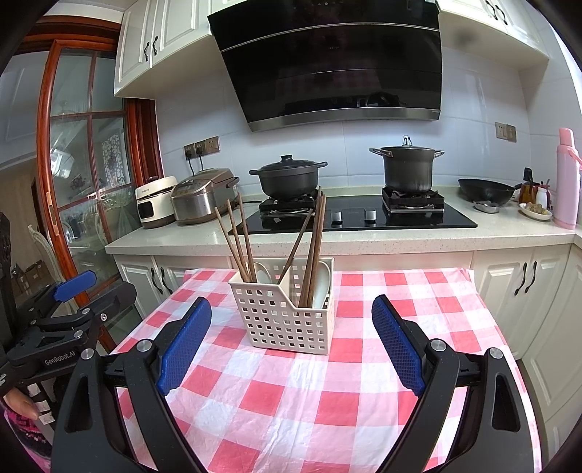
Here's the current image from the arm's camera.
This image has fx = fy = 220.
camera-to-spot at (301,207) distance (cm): 79.8
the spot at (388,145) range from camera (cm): 95.1
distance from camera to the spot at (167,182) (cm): 101.7
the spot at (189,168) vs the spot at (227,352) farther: spot at (189,168)
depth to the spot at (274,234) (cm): 65.9
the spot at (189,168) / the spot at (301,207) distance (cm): 87.7
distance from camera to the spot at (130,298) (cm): 13.7
